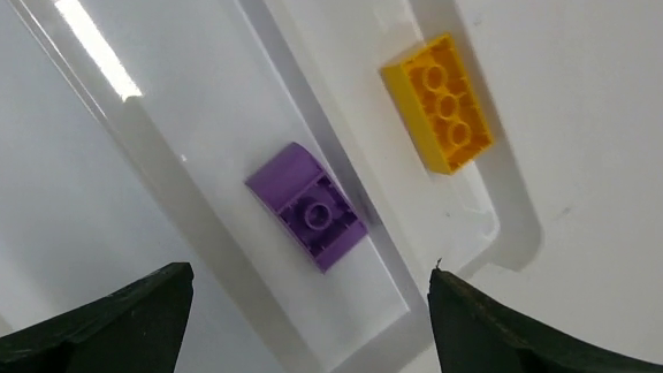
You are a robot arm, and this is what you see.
Turn the image upside down: which of the orange brick seen at (440, 103) or the purple brick seen at (307, 215) would now appear higher?
The purple brick
After rotating the image 180 degrees, would the purple brick seen at (307, 215) be shown higher than the orange brick seen at (440, 103)?
Yes
Would pulling the orange brick seen at (440, 103) toward the purple brick seen at (307, 215) mean dragging it to the right in the image?
No
Which should a helper touch first if told to work through the objects from left to right in this photo, the purple brick seen at (307, 215) or the orange brick seen at (440, 103)?
The purple brick
